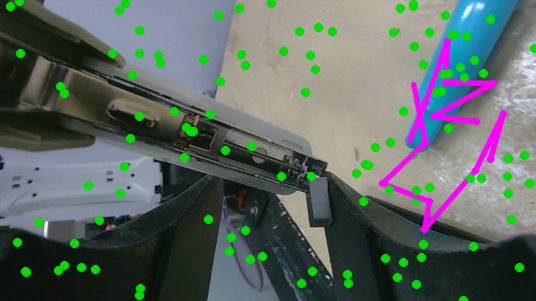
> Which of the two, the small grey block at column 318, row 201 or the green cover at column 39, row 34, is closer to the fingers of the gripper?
The small grey block
